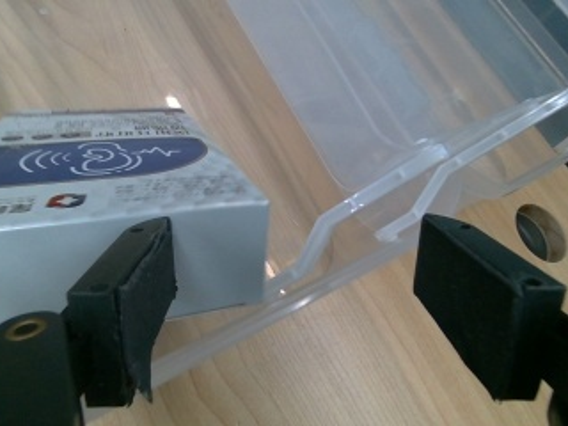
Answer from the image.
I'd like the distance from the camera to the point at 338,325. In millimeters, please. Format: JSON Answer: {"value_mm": 230}
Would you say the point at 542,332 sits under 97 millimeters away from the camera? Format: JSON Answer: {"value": true}
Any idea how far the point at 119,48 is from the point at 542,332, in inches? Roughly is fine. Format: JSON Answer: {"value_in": 11}
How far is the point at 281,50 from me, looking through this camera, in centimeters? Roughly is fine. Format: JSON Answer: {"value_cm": 30}
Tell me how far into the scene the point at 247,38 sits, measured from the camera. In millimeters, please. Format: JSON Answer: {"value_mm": 296}
